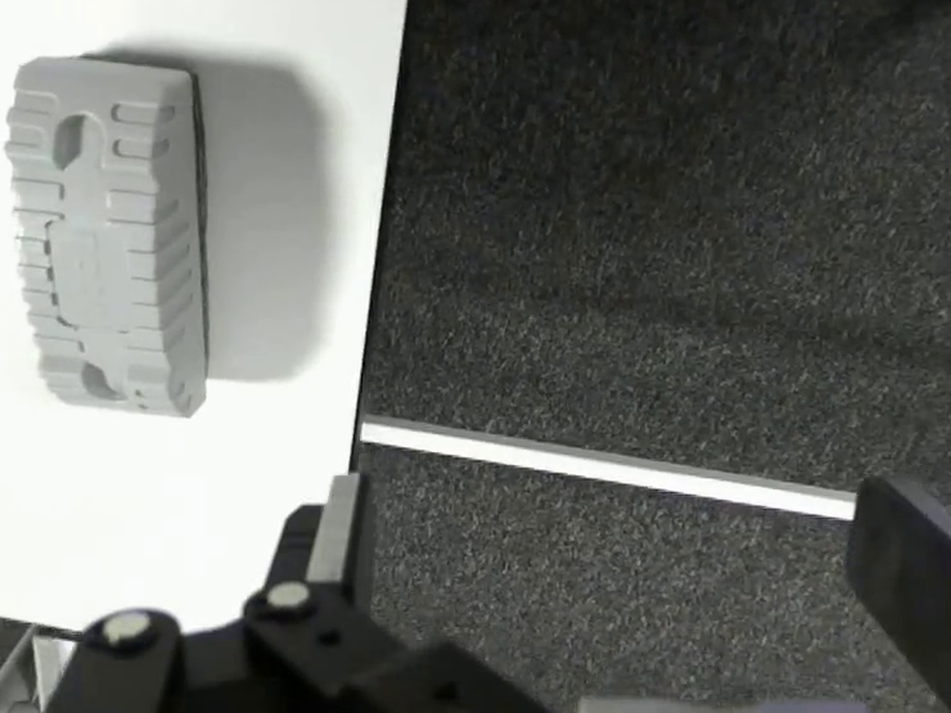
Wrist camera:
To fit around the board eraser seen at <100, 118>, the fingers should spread 62 mm.
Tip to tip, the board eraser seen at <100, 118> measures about 126 mm.
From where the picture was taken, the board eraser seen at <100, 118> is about 305 mm away.
